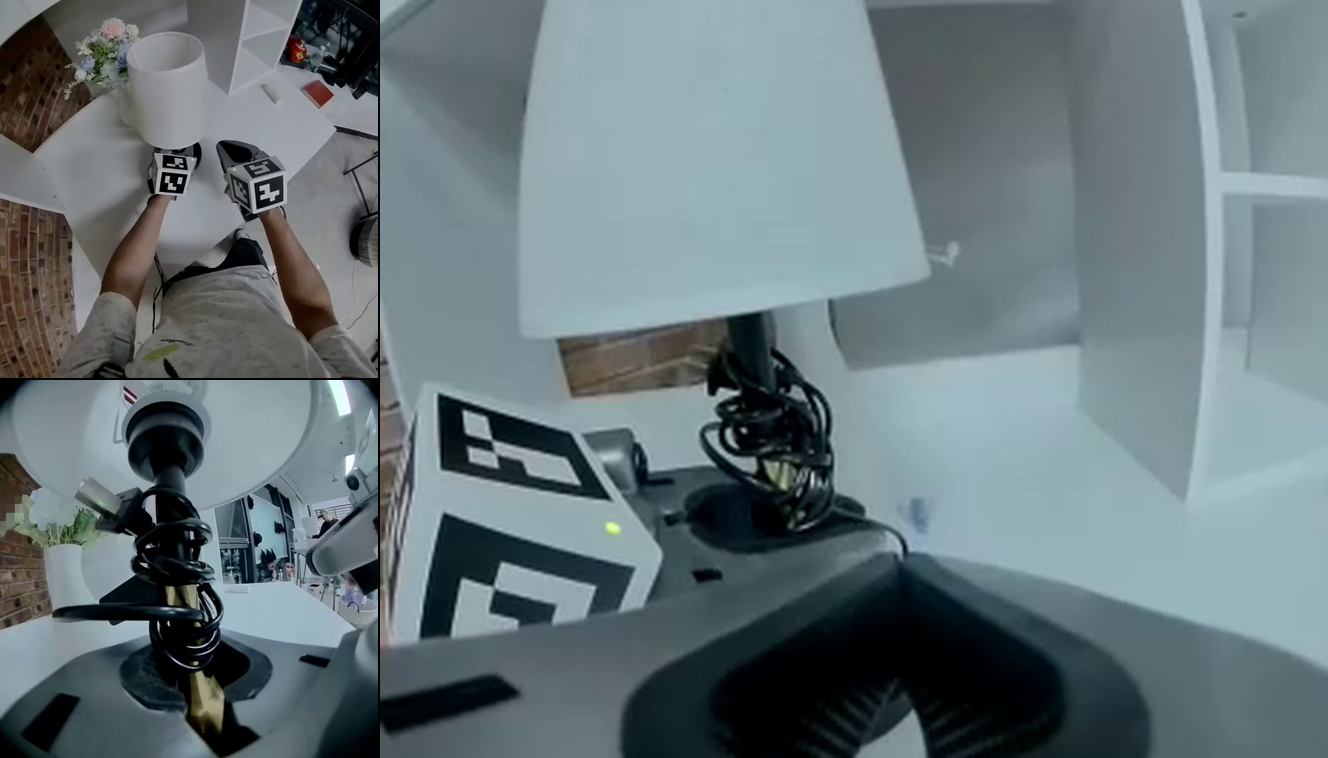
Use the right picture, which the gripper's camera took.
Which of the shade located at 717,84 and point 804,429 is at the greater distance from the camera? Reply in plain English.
Point 804,429 is more distant.
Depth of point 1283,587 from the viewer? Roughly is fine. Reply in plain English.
19 cm, roughly.
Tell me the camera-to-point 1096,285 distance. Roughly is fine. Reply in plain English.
It's 41 cm away.
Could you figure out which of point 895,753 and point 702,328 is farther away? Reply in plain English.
That would be point 702,328.
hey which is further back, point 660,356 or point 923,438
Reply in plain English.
Farther: point 660,356
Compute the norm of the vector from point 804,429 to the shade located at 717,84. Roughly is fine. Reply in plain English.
It's about 14 cm.
